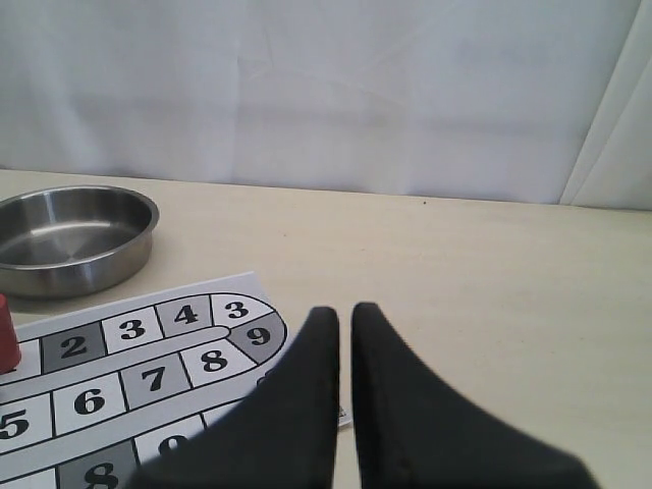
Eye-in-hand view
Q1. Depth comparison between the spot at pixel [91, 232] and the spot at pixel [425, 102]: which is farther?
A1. spot at pixel [425, 102]

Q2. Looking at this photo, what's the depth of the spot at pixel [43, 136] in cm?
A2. 70.8

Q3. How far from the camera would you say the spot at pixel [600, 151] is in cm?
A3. 69.5

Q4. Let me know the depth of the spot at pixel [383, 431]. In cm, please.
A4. 6.6

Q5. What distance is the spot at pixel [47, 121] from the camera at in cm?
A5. 69.8

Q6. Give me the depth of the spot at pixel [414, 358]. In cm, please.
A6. 8.9

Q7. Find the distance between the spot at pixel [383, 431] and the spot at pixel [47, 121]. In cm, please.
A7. 76.2

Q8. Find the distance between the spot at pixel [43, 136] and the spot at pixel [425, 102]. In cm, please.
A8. 53.0

